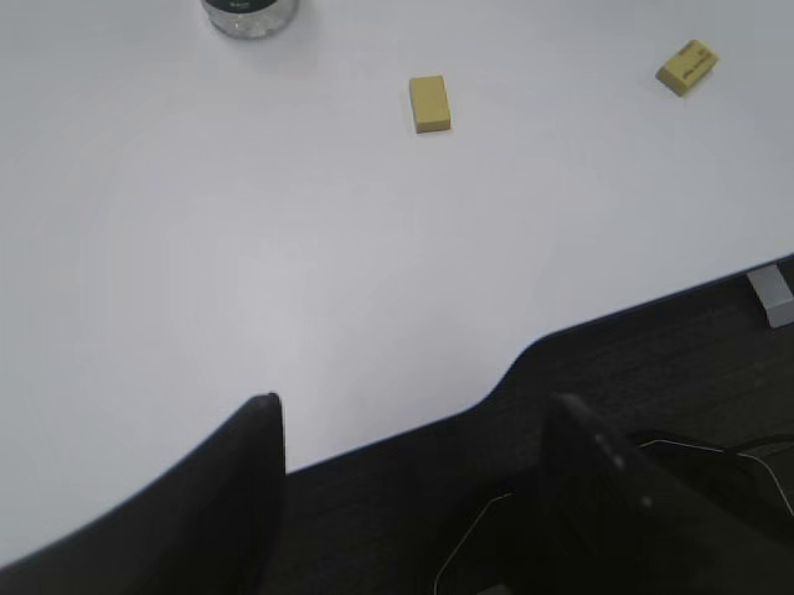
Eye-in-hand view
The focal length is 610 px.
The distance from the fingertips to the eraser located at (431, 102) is 287 millimeters.
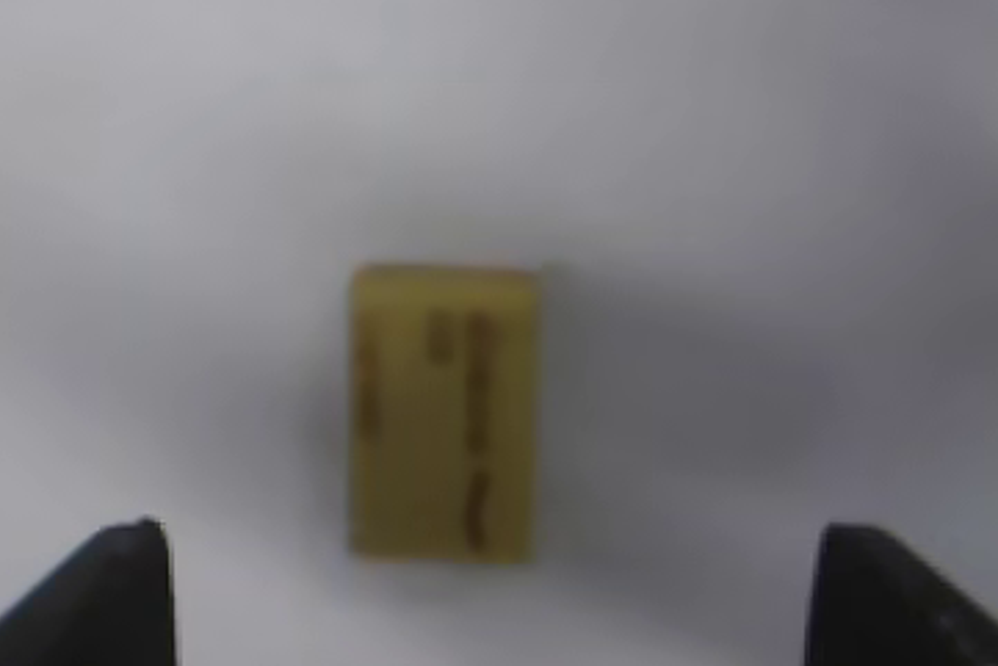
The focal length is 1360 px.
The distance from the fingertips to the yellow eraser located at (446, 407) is 33 millimeters.
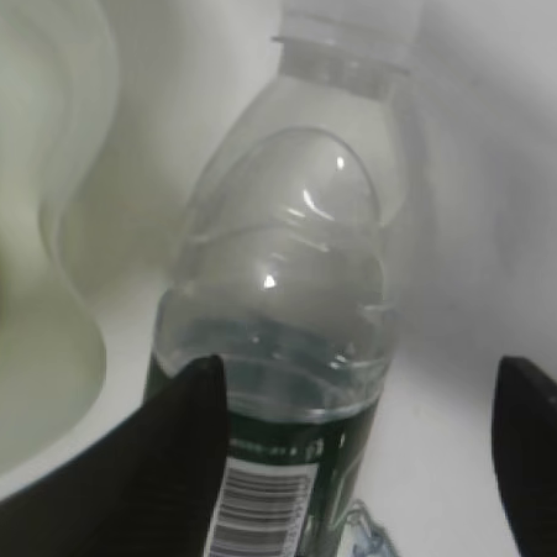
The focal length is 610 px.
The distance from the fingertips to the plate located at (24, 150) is 123 millimeters.
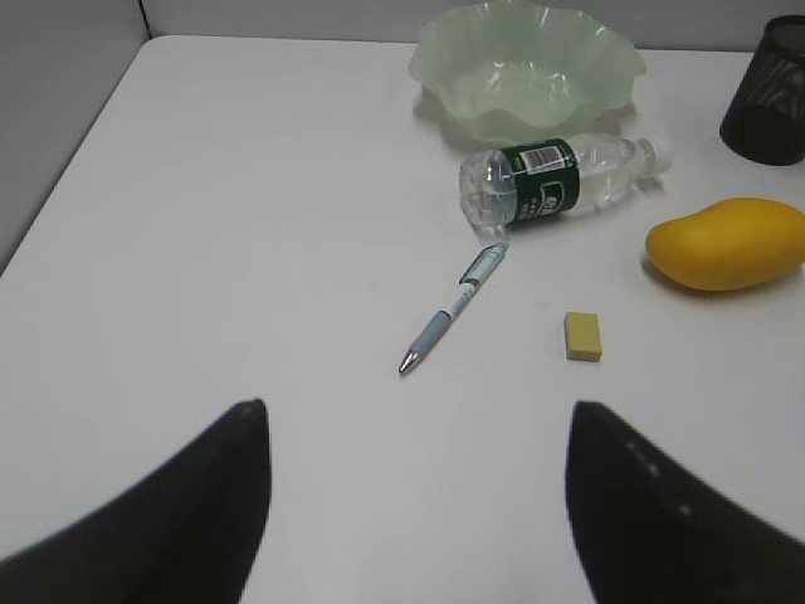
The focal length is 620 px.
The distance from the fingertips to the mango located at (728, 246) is 378 millimeters.
